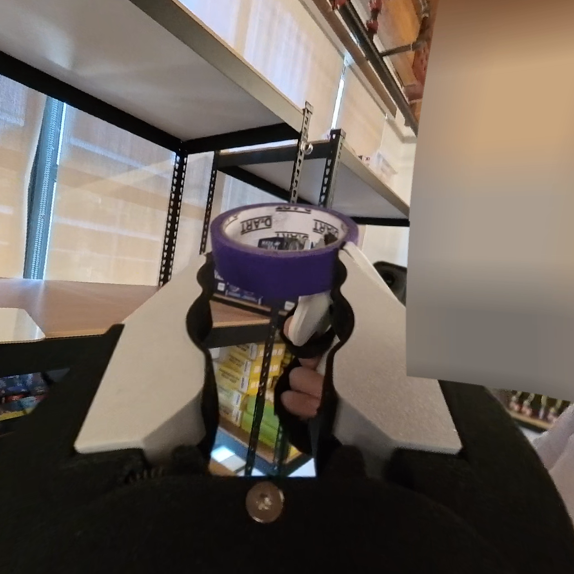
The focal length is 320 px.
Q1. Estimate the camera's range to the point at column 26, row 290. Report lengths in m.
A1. 0.765

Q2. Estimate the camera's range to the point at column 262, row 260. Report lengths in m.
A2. 0.168

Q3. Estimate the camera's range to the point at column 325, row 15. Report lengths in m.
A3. 1.699

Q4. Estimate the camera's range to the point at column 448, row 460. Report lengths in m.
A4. 0.061

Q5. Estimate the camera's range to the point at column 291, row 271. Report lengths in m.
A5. 0.171

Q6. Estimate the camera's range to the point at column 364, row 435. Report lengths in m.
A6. 0.067

